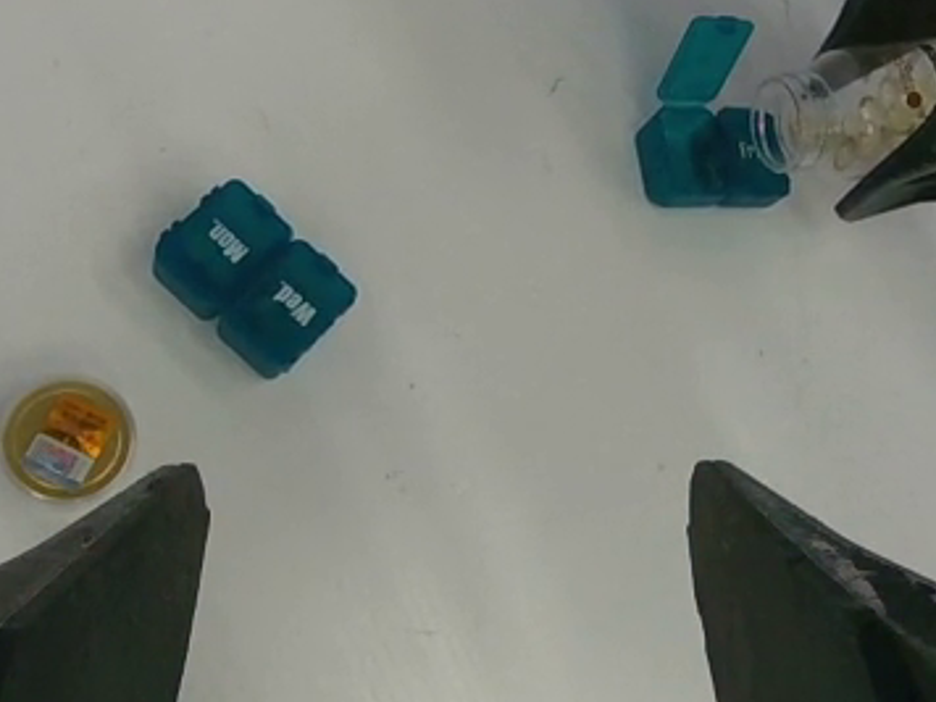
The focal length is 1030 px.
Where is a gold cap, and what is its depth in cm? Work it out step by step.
Pixel: (69, 440)
Opposite edges: (3, 439), (132, 439)
Apparent size = 132 − 3 = 129 px
Real size ≈ 3.6 cm
Distance from the camera = focal length × real size / apparent size = 1030 × 3.6 / 129 = 28.7 cm
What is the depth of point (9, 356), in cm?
31.7
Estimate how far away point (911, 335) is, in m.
0.45
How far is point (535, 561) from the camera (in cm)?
35.7
